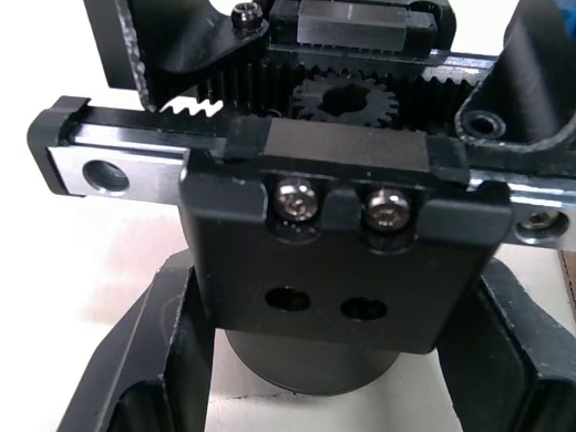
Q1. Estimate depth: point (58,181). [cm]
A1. 6.2 cm

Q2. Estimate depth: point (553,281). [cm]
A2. 11.6 cm

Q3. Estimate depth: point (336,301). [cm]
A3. 6.0 cm

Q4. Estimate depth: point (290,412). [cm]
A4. 9.0 cm

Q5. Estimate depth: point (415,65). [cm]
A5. 7.1 cm

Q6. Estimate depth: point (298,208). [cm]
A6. 5.4 cm

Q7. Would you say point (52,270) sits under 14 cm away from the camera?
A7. yes

